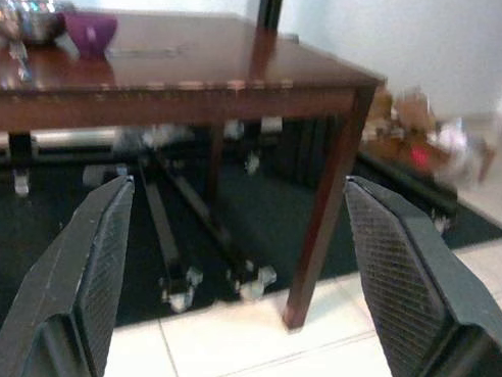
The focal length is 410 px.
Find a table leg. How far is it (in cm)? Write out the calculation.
Location: (341, 157)
Edges: (314, 203), (337, 210)
Span in the image = √((337 − 314)² + (210 − 203)²) = 24 px
True span ≈ 4.6 cm
Distance from the camera = focal length × true span / span in the image = 410 × 4.6 / 24 = 78.6 cm
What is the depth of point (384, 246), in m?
0.089
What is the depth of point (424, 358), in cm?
7.2
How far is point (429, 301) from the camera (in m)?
0.071
